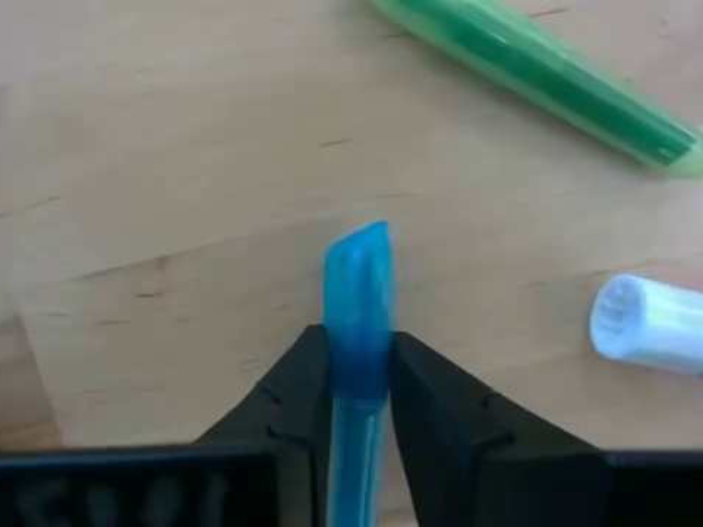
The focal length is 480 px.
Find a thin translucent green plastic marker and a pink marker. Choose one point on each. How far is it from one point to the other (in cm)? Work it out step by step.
Thin translucent green plastic marker: at (472, 28), depth ~ 7.9 cm
Pink marker: at (684, 331), depth ~ 8.5 cm
Offset in the image plane ~ 6.6 cm
Depth offset = 8.5 - 7.9 = 0.6 cm
Total distance = sqrt(offset in the image plane**2 + depth offset**2) = sqrt(6.6**2 + 0.6**2) = 6.6 cm
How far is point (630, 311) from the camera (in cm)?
8.9
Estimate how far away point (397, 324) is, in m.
0.095
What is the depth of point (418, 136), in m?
0.087
